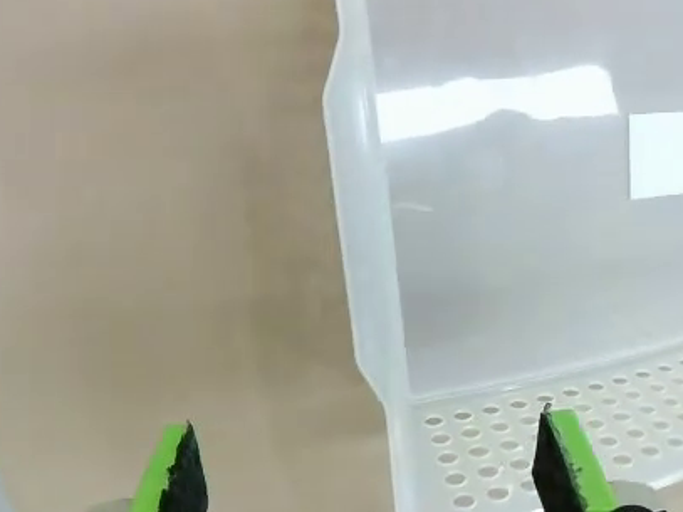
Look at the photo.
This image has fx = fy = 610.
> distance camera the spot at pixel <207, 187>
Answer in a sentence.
The spot at pixel <207, 187> appears at a camera distance of 9.5 in.
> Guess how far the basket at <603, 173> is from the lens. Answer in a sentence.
The distance from the camera to the basket at <603, 173> is 10.3 in.
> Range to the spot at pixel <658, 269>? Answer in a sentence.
From where the picture was taken, the spot at pixel <658, 269> is about 11.0 in away.
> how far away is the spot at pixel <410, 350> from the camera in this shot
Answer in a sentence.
The camera sees the spot at pixel <410, 350> at a depth of 10.7 in.
